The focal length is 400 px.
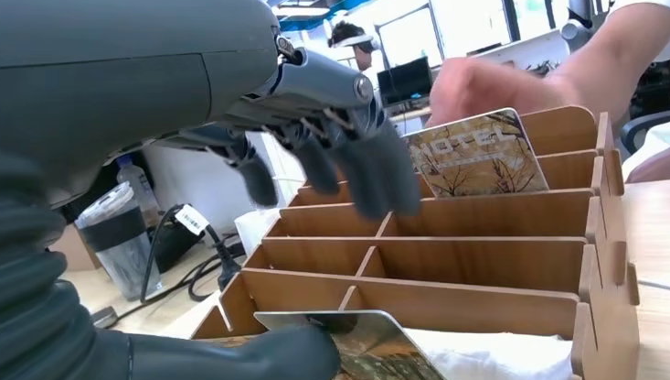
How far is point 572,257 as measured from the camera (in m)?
0.148

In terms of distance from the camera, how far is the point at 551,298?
0.133 metres

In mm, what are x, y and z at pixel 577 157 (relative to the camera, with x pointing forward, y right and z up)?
(175, 108, 14)

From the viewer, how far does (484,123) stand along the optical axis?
0.160 m

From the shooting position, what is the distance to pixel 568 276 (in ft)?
0.496

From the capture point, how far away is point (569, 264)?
0.490 ft

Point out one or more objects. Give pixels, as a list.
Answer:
- room key card (381, 363)

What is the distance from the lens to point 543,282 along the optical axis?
0.158 meters

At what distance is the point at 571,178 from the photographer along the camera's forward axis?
0.589 ft

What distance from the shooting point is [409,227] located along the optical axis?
0.216 m
